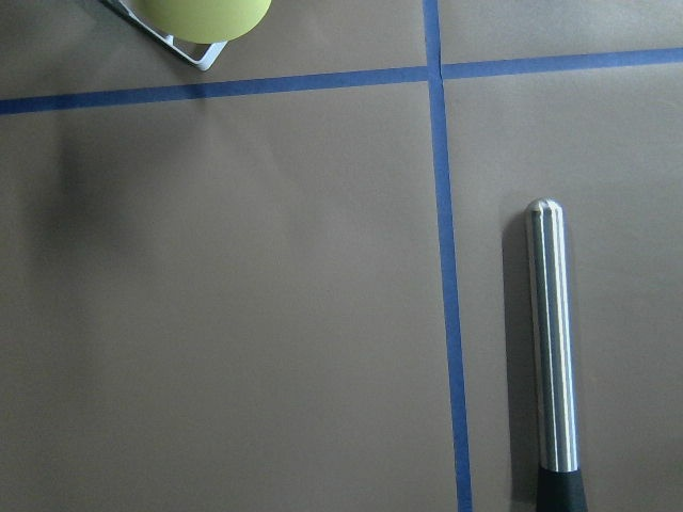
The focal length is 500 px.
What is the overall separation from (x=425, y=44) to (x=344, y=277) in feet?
0.538

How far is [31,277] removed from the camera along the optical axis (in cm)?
33.2

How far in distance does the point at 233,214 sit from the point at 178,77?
0.098 m

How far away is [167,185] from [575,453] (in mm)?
319

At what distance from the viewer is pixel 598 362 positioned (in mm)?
333

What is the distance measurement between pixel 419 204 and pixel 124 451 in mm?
260

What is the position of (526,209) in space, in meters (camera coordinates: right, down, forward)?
(0.122, -0.033, 0.329)

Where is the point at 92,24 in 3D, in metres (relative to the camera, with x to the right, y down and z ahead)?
(-0.166, -0.156, 0.328)

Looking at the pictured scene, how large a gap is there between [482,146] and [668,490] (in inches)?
10.45

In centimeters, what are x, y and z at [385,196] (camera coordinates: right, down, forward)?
(2.9, -4.1, 33.1)

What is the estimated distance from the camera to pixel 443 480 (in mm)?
335

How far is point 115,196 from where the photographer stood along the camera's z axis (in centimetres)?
33.1

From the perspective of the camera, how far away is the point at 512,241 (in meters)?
0.332

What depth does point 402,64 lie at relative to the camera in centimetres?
32.9

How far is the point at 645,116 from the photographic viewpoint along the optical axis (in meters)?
0.329

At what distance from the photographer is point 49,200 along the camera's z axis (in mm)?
331

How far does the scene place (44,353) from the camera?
0.333 meters

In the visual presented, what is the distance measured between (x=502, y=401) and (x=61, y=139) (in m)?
0.343
